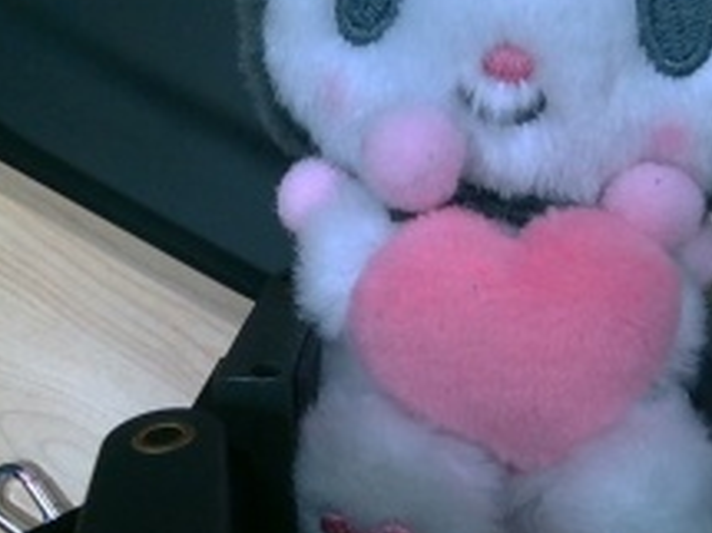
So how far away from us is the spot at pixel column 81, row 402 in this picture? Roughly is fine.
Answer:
12 in
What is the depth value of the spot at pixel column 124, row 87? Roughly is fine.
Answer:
12 in
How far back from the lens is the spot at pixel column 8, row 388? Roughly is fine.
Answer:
12 in
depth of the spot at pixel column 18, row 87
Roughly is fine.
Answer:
13 in
